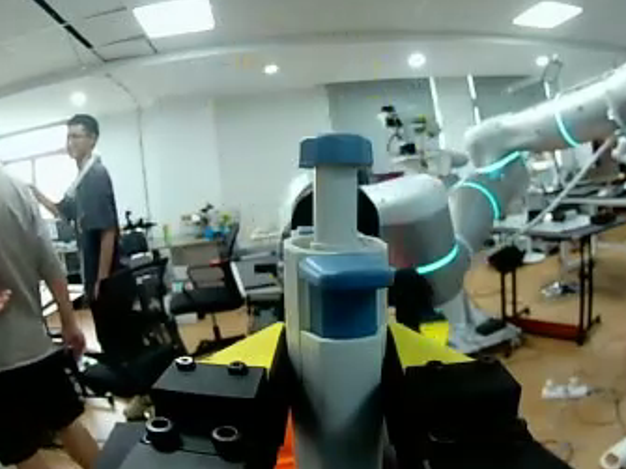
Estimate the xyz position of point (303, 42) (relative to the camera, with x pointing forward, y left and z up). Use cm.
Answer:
(361.0, 10.8, 189.9)

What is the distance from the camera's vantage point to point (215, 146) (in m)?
4.99

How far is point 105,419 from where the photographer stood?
1.93 metres

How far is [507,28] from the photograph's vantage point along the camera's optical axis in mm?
3731

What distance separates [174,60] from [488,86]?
14.982 feet

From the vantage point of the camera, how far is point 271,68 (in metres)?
4.21

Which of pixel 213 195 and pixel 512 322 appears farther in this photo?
pixel 213 195

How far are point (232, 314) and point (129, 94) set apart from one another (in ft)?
9.42

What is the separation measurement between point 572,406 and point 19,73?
499.8 centimetres

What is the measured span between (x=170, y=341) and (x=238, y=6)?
8.321 ft

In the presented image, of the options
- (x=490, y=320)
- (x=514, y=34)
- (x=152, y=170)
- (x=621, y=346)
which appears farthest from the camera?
(x=152, y=170)

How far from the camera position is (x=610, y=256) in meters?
3.27

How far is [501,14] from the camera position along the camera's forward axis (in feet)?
10.79

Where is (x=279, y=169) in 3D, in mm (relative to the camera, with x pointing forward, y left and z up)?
(5126, 441, 847)

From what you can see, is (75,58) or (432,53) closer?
(75,58)

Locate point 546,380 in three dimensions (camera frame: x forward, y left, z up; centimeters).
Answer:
(172.7, -119.4, -81.1)

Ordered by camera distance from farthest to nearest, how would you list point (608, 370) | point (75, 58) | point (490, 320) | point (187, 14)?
point (75, 58) → point (187, 14) → point (490, 320) → point (608, 370)

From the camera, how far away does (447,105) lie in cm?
528.0

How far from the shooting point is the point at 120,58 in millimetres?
3306

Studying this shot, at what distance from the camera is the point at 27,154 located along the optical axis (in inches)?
182.96

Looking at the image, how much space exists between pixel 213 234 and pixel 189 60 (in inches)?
69.43

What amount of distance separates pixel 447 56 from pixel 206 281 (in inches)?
154.29

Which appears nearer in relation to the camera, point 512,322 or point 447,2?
point 512,322
